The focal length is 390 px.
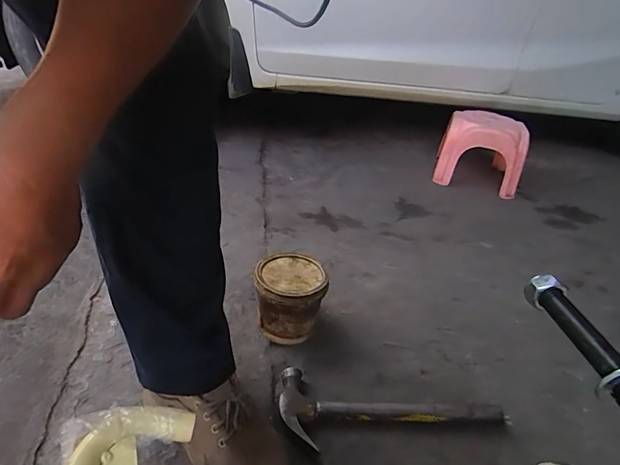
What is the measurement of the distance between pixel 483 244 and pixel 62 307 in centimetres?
97.4

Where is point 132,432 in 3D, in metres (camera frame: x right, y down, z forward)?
(-0.137, 0.154, 0.298)

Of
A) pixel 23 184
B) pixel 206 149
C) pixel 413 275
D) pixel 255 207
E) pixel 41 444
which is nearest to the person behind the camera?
pixel 23 184

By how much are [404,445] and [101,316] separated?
20.80 inches

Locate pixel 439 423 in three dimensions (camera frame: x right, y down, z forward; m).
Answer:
(0.186, 0.274, 0.555)

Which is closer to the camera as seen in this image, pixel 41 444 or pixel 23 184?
pixel 23 184

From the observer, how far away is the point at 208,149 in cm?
39.3

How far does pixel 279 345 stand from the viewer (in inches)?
25.94

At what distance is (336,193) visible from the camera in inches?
48.30

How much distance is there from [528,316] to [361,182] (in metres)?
0.823

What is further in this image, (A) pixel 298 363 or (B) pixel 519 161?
(B) pixel 519 161

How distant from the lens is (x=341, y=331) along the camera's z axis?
0.705m

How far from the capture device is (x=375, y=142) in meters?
1.690

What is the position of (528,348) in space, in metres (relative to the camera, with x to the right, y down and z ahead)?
(0.414, 0.220, 0.732)

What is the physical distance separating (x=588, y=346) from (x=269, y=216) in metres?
0.901

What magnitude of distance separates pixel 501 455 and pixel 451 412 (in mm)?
83

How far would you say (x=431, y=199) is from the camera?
139.3 centimetres

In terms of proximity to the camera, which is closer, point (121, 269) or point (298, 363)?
point (121, 269)

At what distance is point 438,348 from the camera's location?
2.271 ft

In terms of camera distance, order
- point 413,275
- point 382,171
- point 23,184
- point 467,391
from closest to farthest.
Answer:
point 23,184
point 467,391
point 413,275
point 382,171

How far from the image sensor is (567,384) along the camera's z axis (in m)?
0.660

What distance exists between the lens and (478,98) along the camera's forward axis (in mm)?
1660

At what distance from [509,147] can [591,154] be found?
1.007 metres
